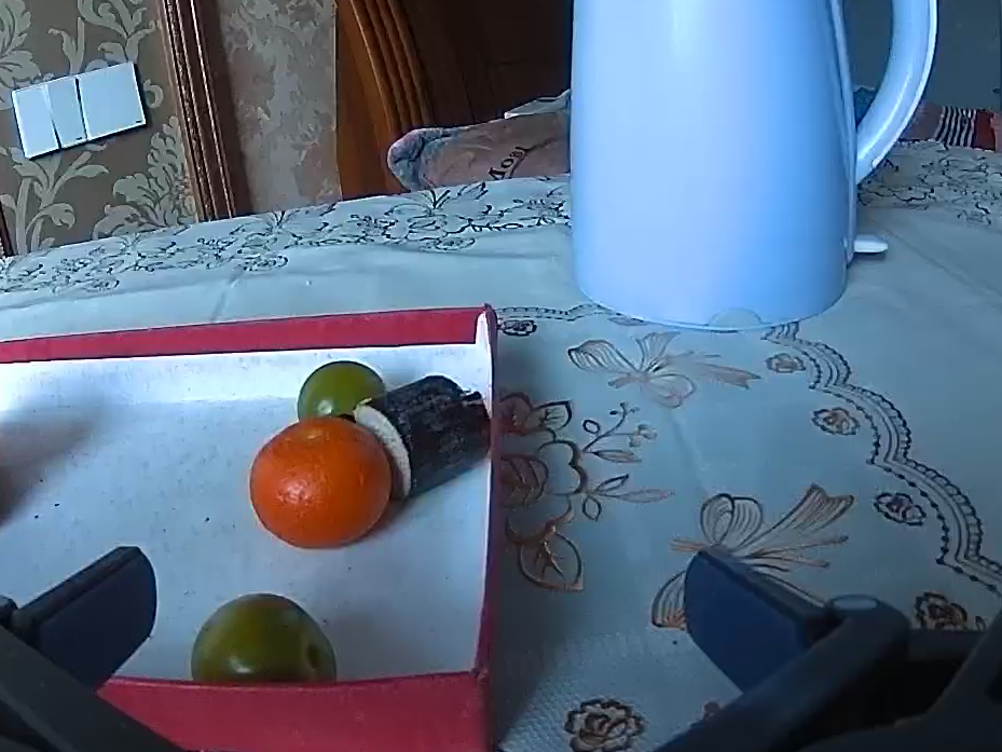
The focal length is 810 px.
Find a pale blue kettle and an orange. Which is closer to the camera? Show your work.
Pale blue kettle: pixel (722, 154), depth ≈ 33.4 cm
Orange: pixel (320, 481), depth ≈ 23.2 cm
Depths: 23.2 < 33.4
Closer to the camera: orange
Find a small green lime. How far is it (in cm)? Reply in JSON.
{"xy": [255, 637], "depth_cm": 17.0}
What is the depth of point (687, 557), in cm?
22.0
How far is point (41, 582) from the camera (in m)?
0.239
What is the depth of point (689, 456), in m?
0.265
